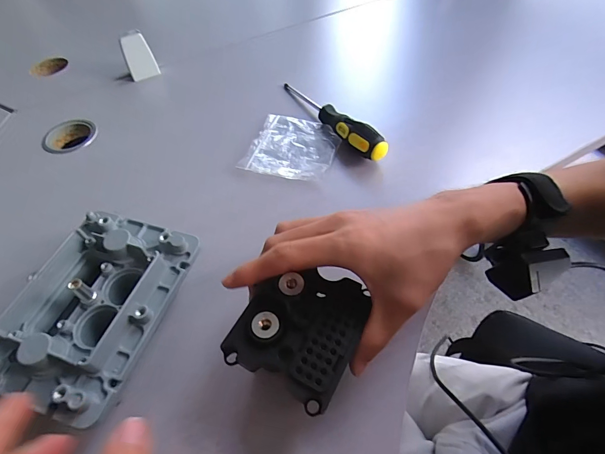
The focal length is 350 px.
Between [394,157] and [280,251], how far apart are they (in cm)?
85.3

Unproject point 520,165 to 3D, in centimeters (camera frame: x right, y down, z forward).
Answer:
(64.6, -18.3, 104.5)

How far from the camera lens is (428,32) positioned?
75.1cm

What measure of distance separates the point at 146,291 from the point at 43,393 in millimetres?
88

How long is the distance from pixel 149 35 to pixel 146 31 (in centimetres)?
1.5

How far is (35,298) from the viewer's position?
0.888ft

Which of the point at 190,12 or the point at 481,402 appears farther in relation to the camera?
the point at 190,12

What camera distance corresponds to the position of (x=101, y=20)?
1.112 meters

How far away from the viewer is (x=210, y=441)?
24.7cm

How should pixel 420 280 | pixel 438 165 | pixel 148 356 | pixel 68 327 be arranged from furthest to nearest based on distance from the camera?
1. pixel 438 165
2. pixel 148 356
3. pixel 68 327
4. pixel 420 280

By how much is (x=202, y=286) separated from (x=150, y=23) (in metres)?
1.119

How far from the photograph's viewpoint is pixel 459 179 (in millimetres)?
1050

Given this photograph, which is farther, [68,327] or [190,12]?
[190,12]

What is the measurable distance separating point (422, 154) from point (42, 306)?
94.6cm

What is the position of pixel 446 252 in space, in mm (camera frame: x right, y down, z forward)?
(94, 17, 229)

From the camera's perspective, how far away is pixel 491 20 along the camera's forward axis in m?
0.789

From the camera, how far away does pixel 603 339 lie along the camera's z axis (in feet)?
3.292

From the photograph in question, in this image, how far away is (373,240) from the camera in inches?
8.57

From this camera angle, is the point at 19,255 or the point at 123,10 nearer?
the point at 19,255

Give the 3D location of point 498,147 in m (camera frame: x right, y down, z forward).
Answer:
(0.567, -0.230, 1.017)

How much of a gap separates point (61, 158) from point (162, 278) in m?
0.281

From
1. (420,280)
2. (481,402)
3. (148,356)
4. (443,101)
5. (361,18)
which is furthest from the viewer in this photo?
(443,101)

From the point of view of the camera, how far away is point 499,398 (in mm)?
370
